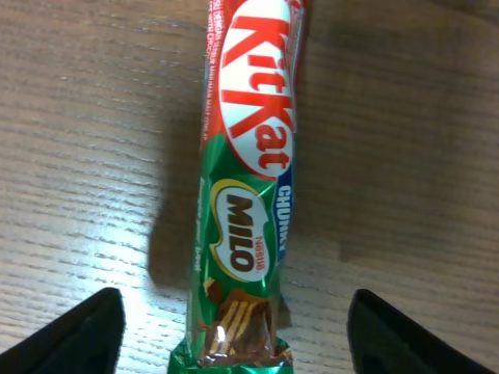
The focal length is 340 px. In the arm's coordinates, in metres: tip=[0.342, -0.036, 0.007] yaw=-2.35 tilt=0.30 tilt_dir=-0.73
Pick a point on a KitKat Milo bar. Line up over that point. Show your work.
KitKat Milo bar: pixel (232, 344)
Spot straight below the gripper: (229, 306)
Error right in the picture ≈ 0.001 m
Error up in the picture ≈ -0.009 m
Picture right, in the arm's axes = (cos(yaw), sin(yaw)) = (cos(-2.35), sin(-2.35)) = (-0.703, -0.711)
Picture up, in the arm's axes = (-sin(yaw), cos(yaw)) = (0.711, -0.703)
Move = error right × picture right + error up × picture up = 0.001 × (-0.703, -0.711) + (-0.009) × (0.711, -0.703) = (-0.007, 0.006) m
New position = tip + move = (0.342, -0.036) + (-0.007, 0.006) = (0.335, -0.030) m
Length of the move = √((-0.007)² + 0.006²) = 0.009 m
Already lined up (within 0.02 m)? 0.009 < 0.02, so yes
